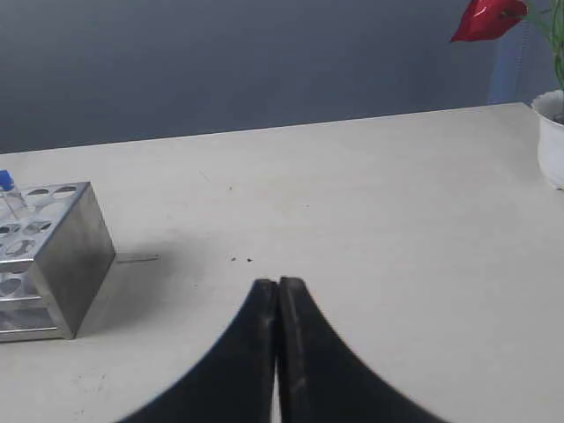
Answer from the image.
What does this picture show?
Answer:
It shows a mostly bare, pale table with a metal rack on the left, a potted plant on the right and a dark gripper in front.
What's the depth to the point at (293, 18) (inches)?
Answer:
33.8 in
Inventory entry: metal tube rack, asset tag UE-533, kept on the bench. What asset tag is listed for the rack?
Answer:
The asset tag is UE-533.
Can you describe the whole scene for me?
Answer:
A pale, mostly empty tabletop fills most of the view, with a dark grey-blue surface behind it. On the left is a silver metal block with round holes, holding a clear item with a blue top, and on the right is a white pot with green stems and a red flower. A dark, pointed gripper reaches in from the bottom.
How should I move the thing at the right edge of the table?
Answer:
Hold it by the pot, gently.
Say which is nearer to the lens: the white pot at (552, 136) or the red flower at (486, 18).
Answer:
The white pot
